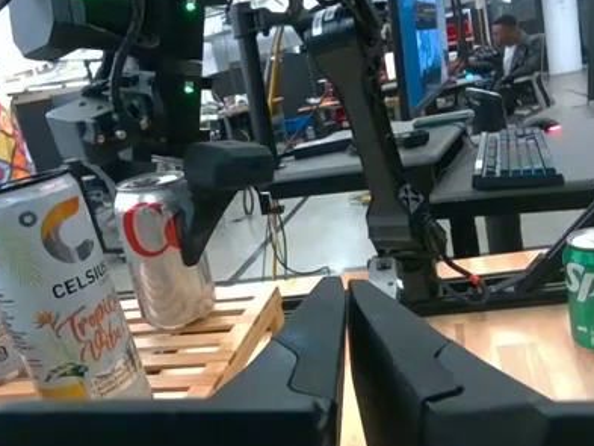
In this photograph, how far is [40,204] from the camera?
0.242 meters

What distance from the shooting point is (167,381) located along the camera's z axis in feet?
1.104

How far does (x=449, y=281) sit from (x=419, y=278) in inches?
2.37

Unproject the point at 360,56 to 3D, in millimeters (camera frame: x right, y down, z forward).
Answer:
(71, -185, 539)

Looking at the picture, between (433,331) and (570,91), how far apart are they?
5.337 meters

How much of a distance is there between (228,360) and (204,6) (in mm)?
262

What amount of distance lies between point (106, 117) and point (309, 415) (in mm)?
320

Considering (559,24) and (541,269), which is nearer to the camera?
(541,269)

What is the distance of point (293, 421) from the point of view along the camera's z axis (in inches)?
1.36

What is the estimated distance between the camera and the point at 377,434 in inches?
3.17

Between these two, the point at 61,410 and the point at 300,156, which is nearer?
the point at 61,410

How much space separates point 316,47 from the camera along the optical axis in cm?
55.5

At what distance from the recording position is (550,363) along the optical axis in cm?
51.9

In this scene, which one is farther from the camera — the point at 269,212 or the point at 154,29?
the point at 269,212

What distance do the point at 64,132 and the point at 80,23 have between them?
0.238ft

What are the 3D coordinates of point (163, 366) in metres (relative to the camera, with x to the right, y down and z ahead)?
(-0.097, 0.105, 0.361)

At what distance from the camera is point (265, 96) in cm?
117.3

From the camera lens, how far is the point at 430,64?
3.742 ft

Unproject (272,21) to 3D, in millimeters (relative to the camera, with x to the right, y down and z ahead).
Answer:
(-55, -461, 1111)

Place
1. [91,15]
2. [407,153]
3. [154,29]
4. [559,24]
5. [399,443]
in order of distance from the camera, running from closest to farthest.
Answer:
[399,443] < [91,15] < [154,29] < [407,153] < [559,24]

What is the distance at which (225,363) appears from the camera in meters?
0.345

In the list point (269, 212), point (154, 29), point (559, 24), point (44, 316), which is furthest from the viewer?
point (559, 24)

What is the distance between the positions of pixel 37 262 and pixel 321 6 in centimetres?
44.3
